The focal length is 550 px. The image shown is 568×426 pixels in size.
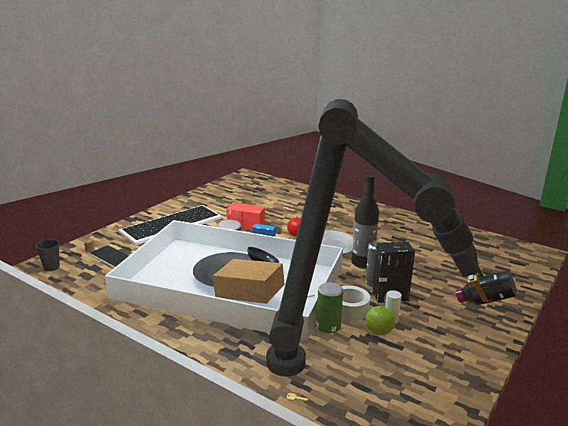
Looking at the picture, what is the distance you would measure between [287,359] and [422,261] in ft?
2.345

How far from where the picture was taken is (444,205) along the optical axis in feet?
3.361

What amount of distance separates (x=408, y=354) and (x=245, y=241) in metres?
0.690

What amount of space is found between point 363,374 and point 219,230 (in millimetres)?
755

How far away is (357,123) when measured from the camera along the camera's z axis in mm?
1062

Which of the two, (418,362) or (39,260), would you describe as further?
(39,260)

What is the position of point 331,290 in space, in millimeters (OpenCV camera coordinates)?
(122, 199, 1433)

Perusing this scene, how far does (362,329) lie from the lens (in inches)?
58.46

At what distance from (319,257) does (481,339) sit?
0.554 m

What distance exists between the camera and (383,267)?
1.556 metres

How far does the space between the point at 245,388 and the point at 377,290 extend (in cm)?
82.8

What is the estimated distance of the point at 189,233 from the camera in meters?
1.911

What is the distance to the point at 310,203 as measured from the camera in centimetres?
114.2

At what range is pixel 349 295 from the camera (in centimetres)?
159.0

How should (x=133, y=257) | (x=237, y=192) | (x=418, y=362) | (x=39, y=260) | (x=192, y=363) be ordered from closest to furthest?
(x=192, y=363)
(x=418, y=362)
(x=133, y=257)
(x=39, y=260)
(x=237, y=192)

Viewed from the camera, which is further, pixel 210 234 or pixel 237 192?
pixel 237 192

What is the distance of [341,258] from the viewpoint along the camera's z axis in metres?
1.740

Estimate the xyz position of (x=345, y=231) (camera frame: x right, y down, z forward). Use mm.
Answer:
(225, 69, 2029)

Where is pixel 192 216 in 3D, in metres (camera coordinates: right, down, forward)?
(-0.344, 0.015, 2.086)

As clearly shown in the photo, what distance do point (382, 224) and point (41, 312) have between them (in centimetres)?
131.5

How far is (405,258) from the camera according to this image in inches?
61.13

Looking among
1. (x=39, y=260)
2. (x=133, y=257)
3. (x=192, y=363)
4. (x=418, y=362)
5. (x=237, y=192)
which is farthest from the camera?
(x=237, y=192)

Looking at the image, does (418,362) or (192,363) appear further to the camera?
(418,362)
